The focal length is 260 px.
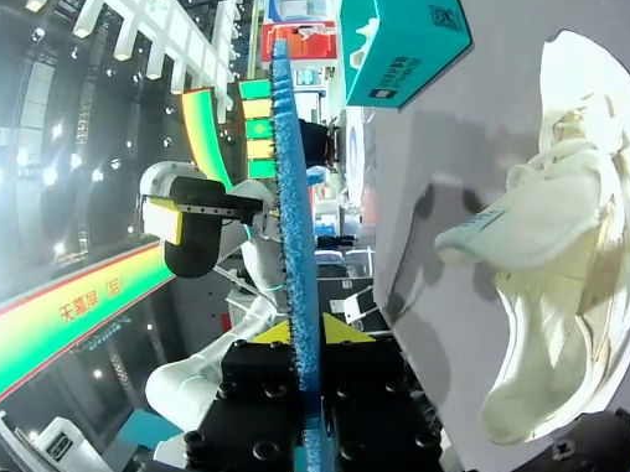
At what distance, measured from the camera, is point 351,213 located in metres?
5.496

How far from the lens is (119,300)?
4589mm

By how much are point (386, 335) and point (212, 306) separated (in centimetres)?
618.9

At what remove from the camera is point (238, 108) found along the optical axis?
742.3 cm

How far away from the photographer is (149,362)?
206.45 inches

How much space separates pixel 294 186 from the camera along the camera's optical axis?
0.075m

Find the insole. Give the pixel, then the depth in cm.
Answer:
[294, 233], 7.4 cm

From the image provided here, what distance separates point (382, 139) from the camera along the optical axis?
78.8 cm

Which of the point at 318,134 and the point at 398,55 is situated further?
the point at 318,134

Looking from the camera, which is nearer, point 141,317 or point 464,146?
point 464,146

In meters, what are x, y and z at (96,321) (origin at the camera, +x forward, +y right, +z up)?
(3.836, -4.509, -1.872)

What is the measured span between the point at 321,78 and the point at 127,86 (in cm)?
557.2

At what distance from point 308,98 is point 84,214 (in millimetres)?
6806

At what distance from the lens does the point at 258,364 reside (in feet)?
0.241

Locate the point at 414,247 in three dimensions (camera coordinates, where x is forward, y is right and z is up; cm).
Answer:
(56.3, 22.4, -2.7)

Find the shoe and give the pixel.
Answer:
(579, 269)

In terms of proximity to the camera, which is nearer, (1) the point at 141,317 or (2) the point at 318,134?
(1) the point at 141,317

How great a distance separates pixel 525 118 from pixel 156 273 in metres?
7.203

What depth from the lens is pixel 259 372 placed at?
2.88 inches
